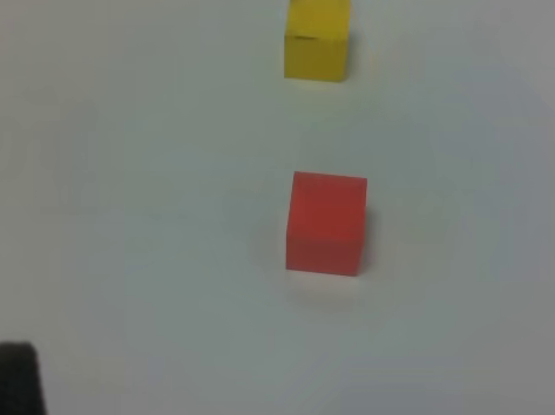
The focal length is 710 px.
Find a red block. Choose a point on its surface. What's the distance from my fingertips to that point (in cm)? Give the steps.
Where the fingertips would meet: at (291, 366), depth ~ 12.0 cm
Red block: at (327, 204), depth ~ 37.7 cm
Ahead = object depth - fingertip depth = 37.7 - 12.0 = 25.7 cm
Right of the fingertips ~ 2.4 cm
Down from the fingertips ~ -2.1 cm
Total distance = sqrt(ahead**2 + right**2 + down**2) = sqrt(25.7**2 + 2.4**2 + (-2.1)**2) = 25.9 cm
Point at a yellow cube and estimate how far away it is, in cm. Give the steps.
Position in the image: (317, 32)
Edges: (285, 34), (347, 39)
Span in pixels = sqrt((347 - 285)**2 + (39 - 34)**2) = 62 px
Physical span ~ 3.9 cm
Distance from the camera = focal length * physical span / span in pixels = 710 * 3.9 / 62 = 44.7 cm
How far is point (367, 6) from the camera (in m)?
0.529
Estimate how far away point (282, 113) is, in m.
0.467
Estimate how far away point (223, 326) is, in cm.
37.7
